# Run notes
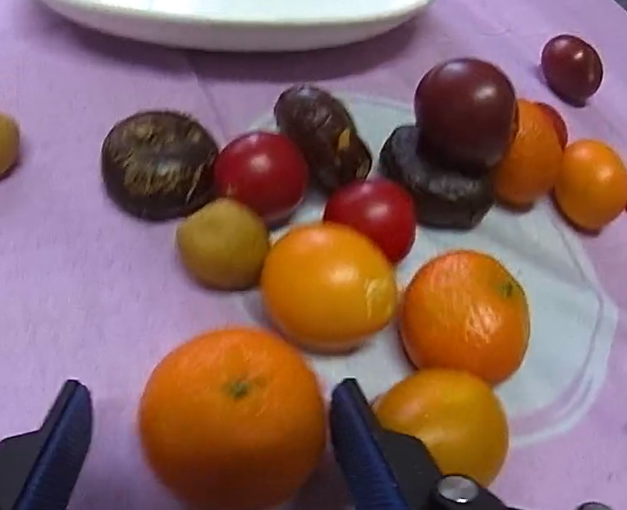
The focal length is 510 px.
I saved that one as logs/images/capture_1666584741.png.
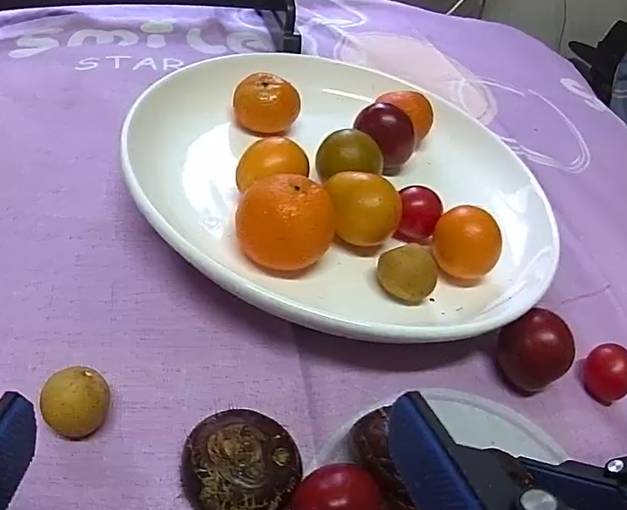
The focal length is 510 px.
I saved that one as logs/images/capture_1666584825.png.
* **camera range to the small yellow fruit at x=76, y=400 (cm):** 15.5
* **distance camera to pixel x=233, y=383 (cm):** 19.7
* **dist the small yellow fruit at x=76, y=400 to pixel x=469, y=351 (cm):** 18.1
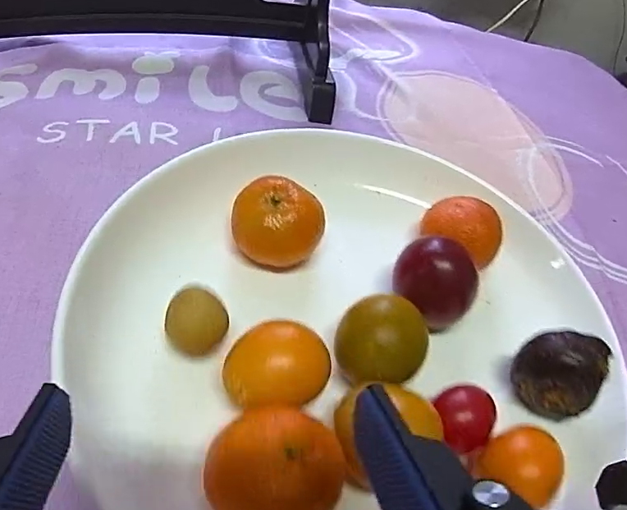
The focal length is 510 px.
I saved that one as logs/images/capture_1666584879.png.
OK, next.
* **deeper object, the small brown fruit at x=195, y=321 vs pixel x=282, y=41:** pixel x=282, y=41
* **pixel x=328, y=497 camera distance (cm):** 14.5
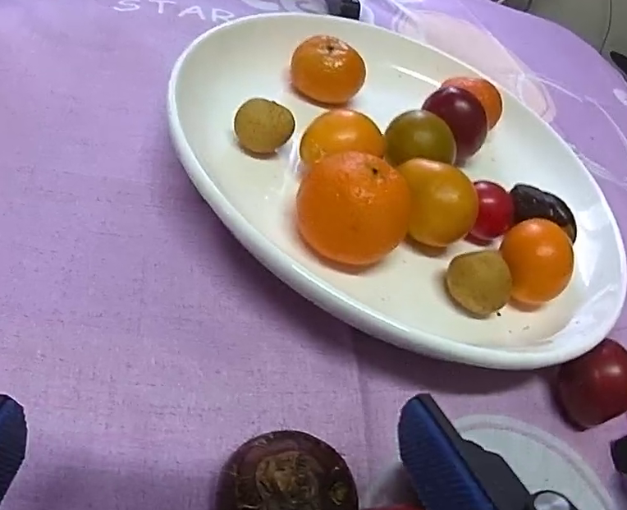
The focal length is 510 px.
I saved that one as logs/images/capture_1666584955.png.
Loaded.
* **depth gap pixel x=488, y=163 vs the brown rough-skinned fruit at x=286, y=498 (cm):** 17.7
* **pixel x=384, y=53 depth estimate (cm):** 32.5
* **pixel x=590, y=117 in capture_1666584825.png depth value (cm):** 49.8
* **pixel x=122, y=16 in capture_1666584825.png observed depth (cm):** 43.2
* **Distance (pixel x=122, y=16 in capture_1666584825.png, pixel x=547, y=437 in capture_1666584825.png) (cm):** 48.9
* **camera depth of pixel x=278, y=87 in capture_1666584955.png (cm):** 27.9
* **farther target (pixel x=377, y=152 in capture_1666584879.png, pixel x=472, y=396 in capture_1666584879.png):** pixel x=377, y=152 in capture_1666584879.png
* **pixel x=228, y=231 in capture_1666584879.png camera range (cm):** 24.1
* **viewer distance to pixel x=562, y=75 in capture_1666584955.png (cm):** 47.2
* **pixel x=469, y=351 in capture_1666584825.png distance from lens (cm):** 24.0
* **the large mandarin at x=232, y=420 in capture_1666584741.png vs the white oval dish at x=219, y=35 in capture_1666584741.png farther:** white oval dish
